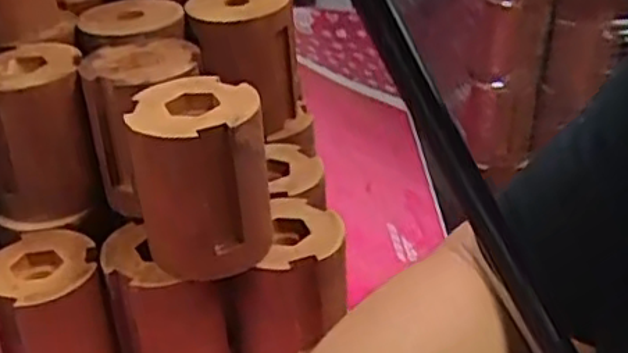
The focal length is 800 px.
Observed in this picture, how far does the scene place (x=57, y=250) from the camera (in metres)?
0.526

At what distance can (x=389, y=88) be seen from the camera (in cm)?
117.3

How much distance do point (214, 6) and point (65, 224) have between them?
0.640 feet

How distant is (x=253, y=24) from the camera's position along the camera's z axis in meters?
0.583

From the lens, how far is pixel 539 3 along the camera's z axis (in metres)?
0.867

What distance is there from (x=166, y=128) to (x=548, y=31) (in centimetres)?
57.1

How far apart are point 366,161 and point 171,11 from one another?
43.1 centimetres

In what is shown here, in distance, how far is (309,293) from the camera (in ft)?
1.642

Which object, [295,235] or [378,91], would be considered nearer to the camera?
[295,235]

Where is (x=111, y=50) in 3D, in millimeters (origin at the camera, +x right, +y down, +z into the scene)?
(-138, -86, 545)

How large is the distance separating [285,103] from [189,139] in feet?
0.693

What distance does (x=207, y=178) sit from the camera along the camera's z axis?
44.7 cm

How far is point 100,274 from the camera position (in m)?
0.502

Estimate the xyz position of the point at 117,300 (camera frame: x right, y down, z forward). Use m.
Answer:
(-0.123, 0.078, 0.500)

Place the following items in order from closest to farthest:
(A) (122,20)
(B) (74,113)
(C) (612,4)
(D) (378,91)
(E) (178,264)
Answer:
(E) (178,264)
(B) (74,113)
(A) (122,20)
(C) (612,4)
(D) (378,91)

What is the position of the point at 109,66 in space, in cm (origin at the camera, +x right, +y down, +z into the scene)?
(-13.4, -7.2, 52.3)

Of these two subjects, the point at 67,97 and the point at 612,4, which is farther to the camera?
the point at 612,4

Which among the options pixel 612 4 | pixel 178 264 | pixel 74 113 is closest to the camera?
pixel 178 264

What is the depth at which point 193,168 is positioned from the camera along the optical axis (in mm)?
441

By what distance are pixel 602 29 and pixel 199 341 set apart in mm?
606

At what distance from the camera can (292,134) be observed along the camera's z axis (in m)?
0.645

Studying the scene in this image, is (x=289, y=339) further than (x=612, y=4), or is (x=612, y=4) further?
(x=612, y=4)

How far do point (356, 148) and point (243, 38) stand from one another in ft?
1.416
